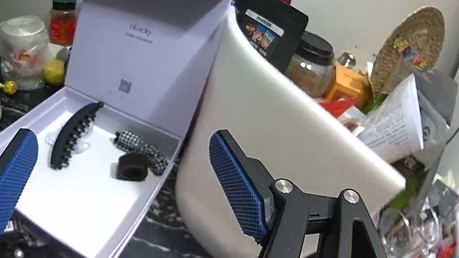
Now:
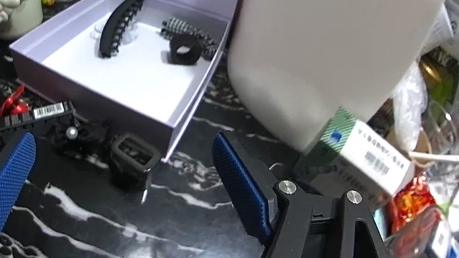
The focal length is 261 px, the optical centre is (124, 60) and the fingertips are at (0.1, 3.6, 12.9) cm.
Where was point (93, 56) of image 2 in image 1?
[46, 164]
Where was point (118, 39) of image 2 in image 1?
[69, 151]
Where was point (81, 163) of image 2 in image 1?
out of view
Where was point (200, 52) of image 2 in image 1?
[149, 169]
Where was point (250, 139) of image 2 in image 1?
out of view
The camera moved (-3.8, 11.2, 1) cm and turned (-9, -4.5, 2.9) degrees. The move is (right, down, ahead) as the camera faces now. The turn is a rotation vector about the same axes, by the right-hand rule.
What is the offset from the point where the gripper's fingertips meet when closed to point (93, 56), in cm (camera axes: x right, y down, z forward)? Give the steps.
Same point in image 1: (46, 164)
Lens distortion: too large to triangulate
Depth ≈ 38.1 cm
Right of the camera = (x - centre x) × depth / focal length = (93 - 124) × 38.1 / 261 = -4.5 cm
Down from the camera = (y - centre y) × depth / focal length = (56 - 60) × 38.1 / 261 = -0.6 cm
From the fingertips = (right, down, depth) - fingertips = (-4.5, -0.6, 38.1) - (0.1, 3.6, 12.9) = (-4.6, -4.2, 25.2) cm
Between the fingers? no
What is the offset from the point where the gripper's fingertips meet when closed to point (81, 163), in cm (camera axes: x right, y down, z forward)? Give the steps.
Same point in image 1: out of view, so can't triangulate
Depth ≈ 25.0 cm
Right of the camera ≈ -4.4 cm
Down from the camera ≈ 10.6 cm
From the fingertips = (right, down, depth) - fingertips = (-4.4, 10.6, 25.0) - (0.1, 3.6, 12.9) = (-4.5, 7.0, 12.1) cm
Between the fingers? no
